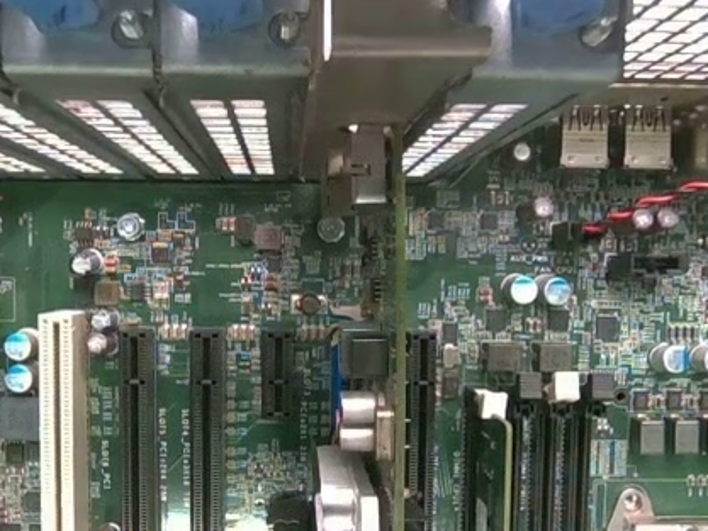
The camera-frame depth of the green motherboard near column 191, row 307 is 19.1 centimetres.
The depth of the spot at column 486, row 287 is 19.9 centimetres.
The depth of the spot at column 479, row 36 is 8.7 centimetres.
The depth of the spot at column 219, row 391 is 19.0 centimetres.
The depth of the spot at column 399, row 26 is 8.5 centimetres.
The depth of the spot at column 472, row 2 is 8.9 centimetres.
